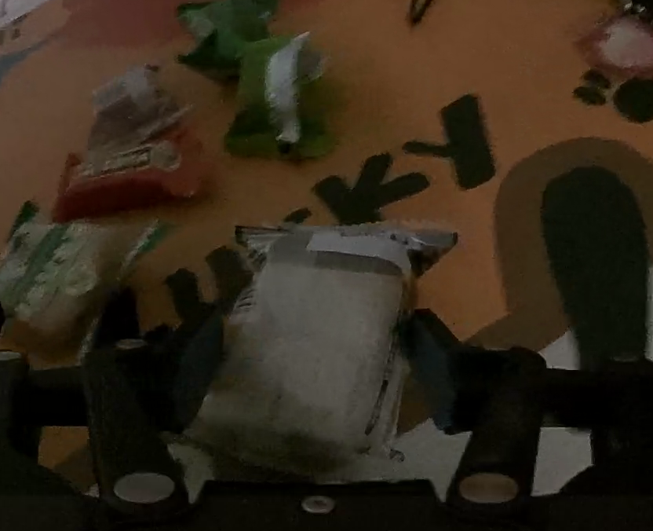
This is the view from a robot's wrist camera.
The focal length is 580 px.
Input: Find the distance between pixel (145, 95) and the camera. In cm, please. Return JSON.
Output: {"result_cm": 24.1}
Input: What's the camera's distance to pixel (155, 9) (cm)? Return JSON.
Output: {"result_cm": 35.1}
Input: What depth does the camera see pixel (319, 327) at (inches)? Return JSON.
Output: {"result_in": 5.1}
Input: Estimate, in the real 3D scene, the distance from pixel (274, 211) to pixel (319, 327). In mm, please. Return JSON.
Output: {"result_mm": 94}
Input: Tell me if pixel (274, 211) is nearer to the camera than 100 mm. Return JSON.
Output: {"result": false}
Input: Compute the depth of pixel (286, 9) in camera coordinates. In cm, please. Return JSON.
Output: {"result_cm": 30.4}
